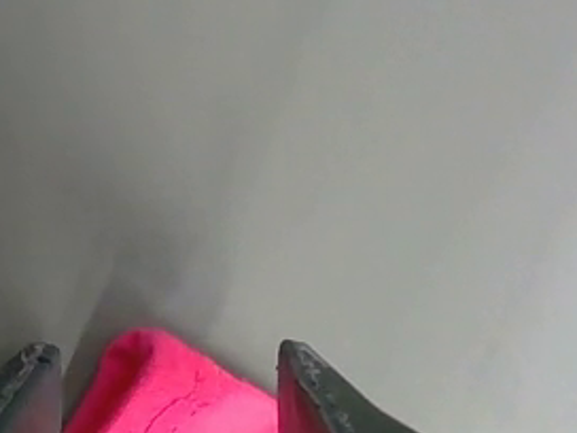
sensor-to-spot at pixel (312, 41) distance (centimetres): 17
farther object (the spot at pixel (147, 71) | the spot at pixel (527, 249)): spot at pixel (527, 249)
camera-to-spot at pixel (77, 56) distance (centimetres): 14
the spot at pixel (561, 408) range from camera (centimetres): 27
